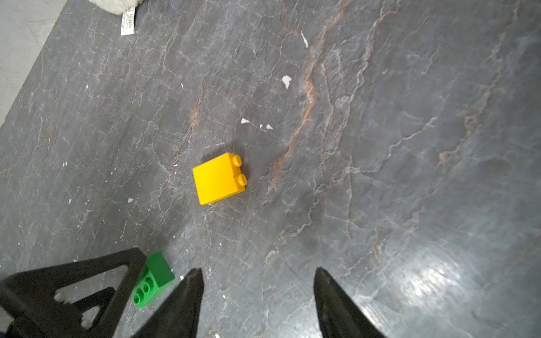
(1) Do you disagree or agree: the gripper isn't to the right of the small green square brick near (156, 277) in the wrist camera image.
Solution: disagree
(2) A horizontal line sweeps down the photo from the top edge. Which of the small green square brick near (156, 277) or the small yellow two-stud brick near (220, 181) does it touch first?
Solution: the small yellow two-stud brick
